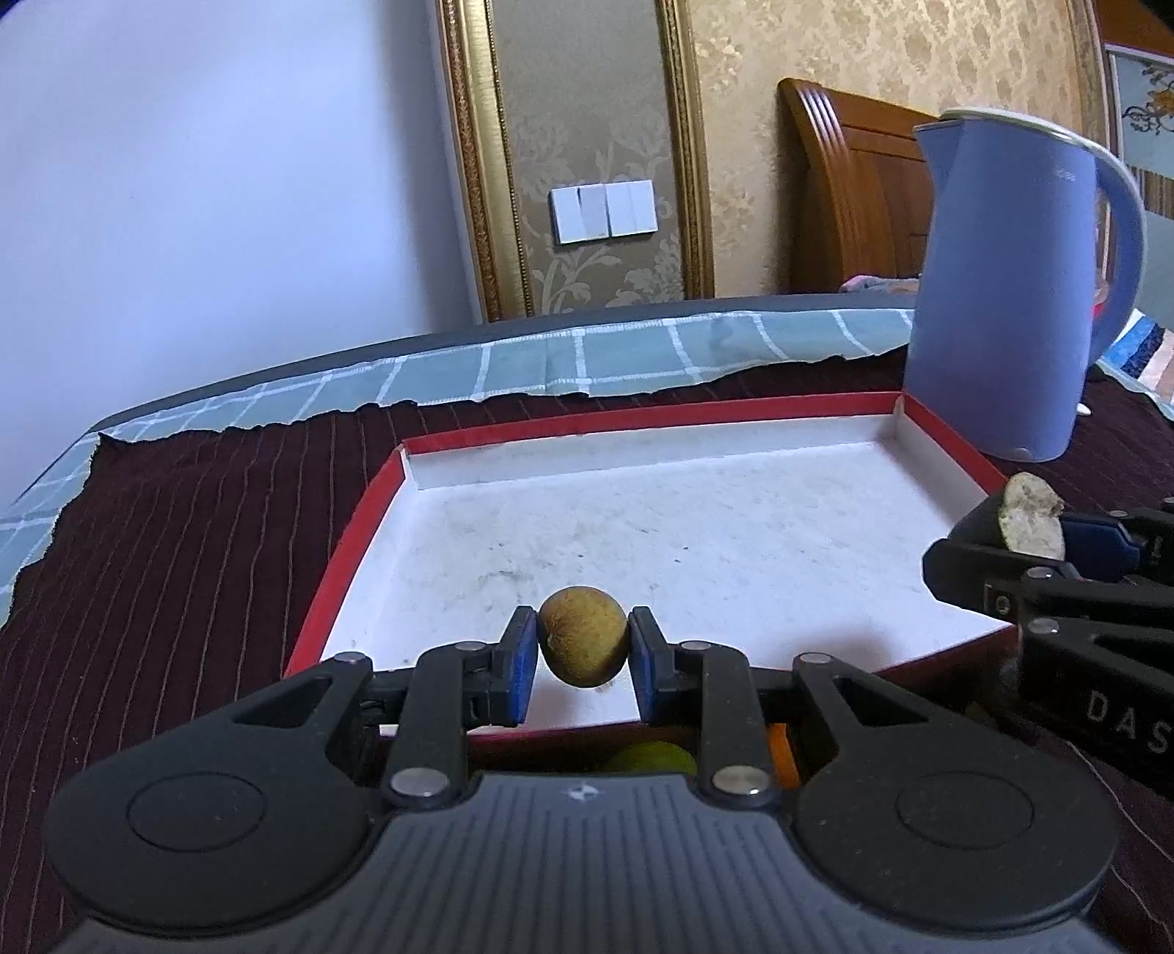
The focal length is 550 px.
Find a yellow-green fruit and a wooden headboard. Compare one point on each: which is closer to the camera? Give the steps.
Yellow-green fruit: at (585, 624), depth ≈ 13.8 cm
Wooden headboard: at (866, 203), depth ≈ 88.1 cm
Compare the depths: 13.8 < 88.1
Closer: yellow-green fruit
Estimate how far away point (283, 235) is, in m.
0.72
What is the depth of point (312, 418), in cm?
43.5
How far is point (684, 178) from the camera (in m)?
0.81
